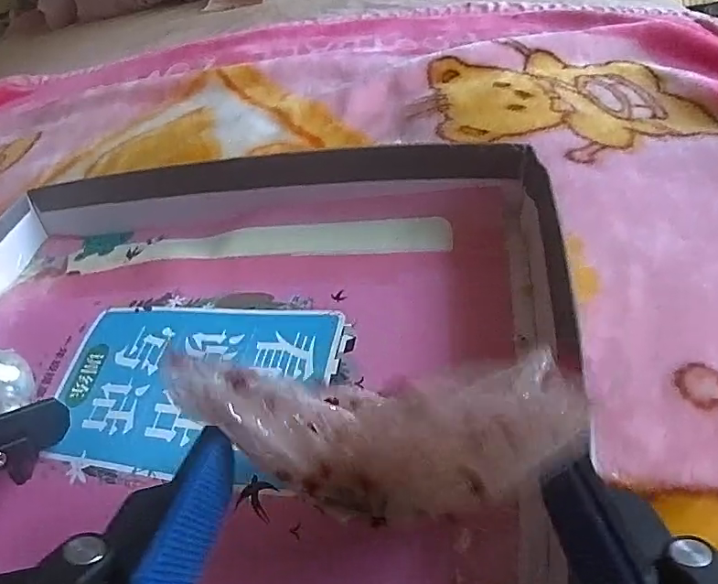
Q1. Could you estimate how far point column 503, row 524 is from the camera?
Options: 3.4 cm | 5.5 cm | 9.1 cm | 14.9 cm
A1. 14.9 cm

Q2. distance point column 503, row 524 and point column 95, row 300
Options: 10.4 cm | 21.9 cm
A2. 21.9 cm

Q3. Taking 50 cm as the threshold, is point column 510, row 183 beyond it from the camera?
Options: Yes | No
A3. No

